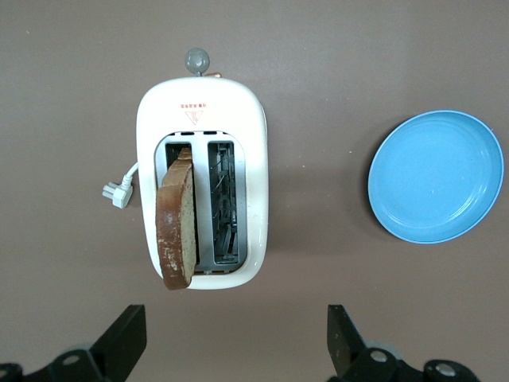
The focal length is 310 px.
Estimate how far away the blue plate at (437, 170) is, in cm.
42.7
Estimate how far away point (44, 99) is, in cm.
44.4
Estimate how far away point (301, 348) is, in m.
0.54
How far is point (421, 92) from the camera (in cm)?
44.2
